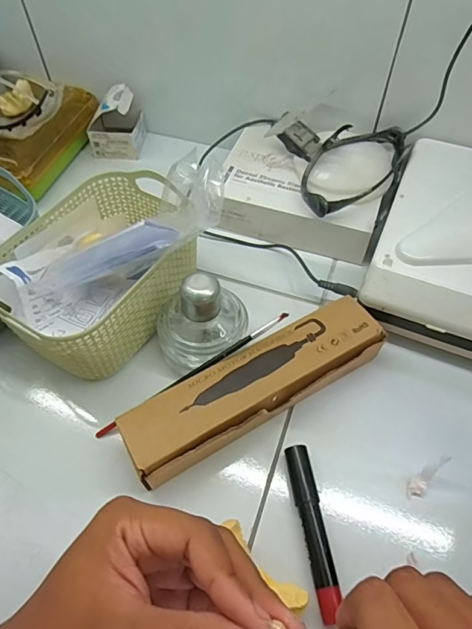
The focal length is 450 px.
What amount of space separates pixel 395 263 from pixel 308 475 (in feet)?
0.58

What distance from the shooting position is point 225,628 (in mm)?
176

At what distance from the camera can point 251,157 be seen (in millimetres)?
474

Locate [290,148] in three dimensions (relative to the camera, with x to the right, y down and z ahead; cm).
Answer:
(5.6, -16.9, 45.6)

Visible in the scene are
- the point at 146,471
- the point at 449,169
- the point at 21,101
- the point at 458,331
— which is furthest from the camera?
the point at 21,101

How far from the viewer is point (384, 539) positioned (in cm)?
30.5

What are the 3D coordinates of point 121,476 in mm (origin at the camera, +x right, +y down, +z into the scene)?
(-87, 123, 339)

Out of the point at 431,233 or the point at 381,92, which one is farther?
the point at 381,92

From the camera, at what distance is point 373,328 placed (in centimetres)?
35.8

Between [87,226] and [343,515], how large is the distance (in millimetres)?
325

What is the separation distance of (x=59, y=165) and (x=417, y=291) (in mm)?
410

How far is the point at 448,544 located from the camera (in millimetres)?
301

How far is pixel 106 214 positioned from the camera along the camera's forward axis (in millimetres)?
430

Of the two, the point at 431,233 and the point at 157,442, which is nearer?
the point at 157,442

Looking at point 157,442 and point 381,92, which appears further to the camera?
point 381,92

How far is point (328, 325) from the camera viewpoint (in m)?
0.36

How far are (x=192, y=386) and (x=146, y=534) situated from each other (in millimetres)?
140

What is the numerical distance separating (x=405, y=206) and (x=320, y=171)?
0.308 ft

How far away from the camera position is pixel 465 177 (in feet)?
1.32

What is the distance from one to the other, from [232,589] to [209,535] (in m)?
0.02

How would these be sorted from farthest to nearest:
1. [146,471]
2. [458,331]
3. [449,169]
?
[449,169]
[458,331]
[146,471]

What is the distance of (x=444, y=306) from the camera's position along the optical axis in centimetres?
34.9

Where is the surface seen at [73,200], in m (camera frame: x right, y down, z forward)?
(-0.142, -0.100, 0.391)
